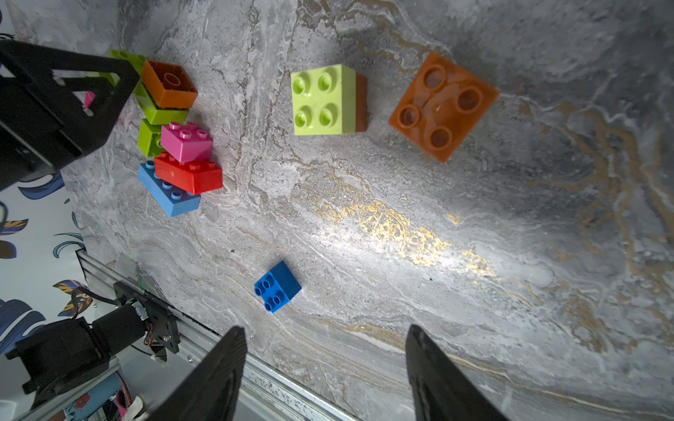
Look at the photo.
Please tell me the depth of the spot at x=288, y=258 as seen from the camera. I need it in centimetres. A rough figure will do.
Roughly 22 centimetres.
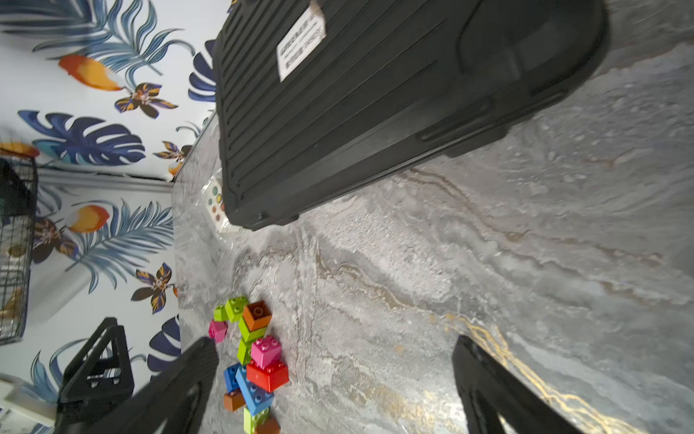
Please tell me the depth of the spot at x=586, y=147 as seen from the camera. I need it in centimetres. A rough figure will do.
Roughly 16 centimetres.
